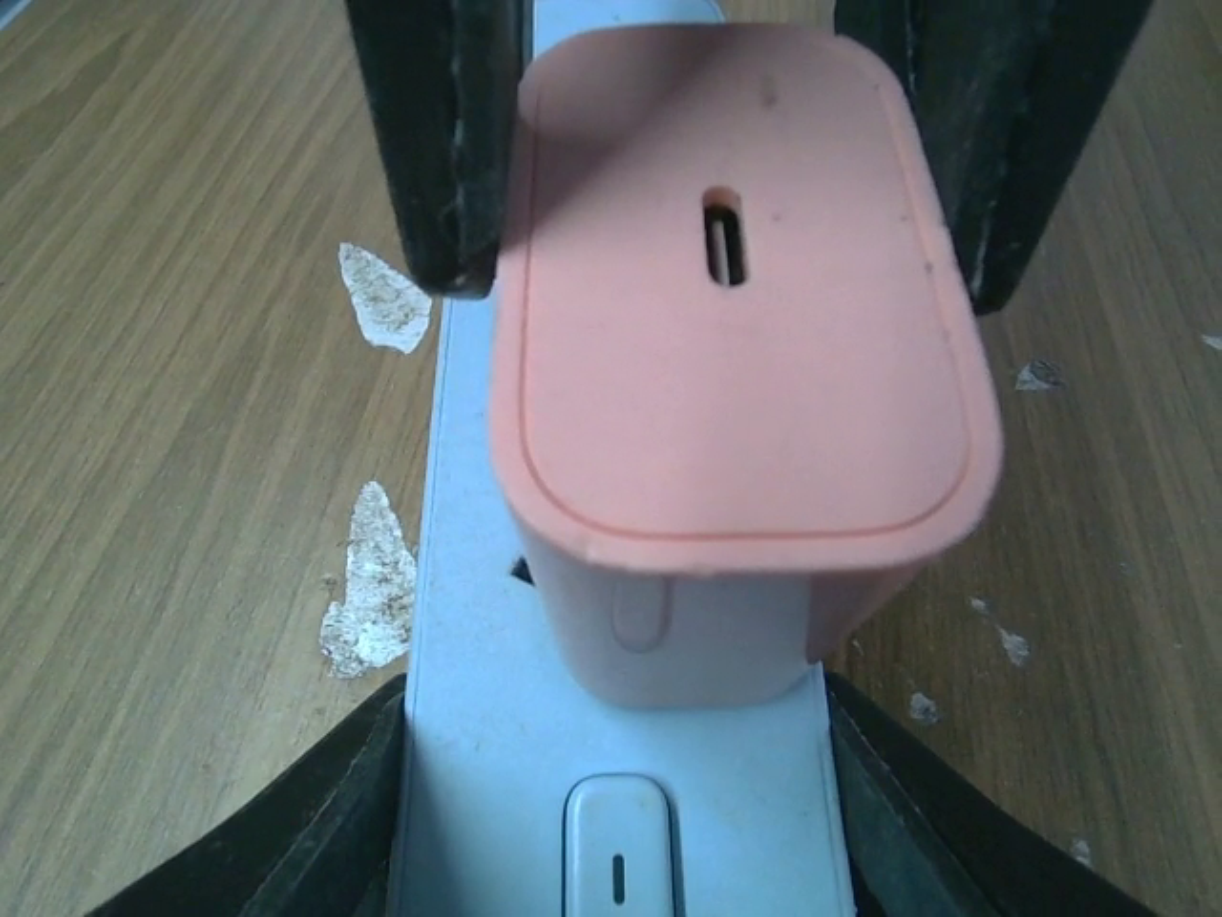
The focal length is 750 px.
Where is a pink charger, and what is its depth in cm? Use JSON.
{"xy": [749, 430], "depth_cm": 3.9}
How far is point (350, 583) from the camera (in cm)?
12.3
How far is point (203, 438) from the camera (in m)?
0.140
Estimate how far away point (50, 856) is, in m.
0.103
